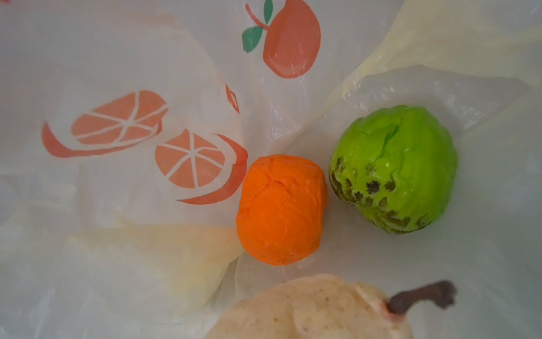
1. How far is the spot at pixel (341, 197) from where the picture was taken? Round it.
about 18 cm
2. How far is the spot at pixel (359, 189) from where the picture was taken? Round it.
about 16 cm
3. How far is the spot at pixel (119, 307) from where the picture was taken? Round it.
about 26 cm
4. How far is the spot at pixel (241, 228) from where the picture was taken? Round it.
about 18 cm
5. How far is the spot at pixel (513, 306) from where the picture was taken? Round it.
about 16 cm
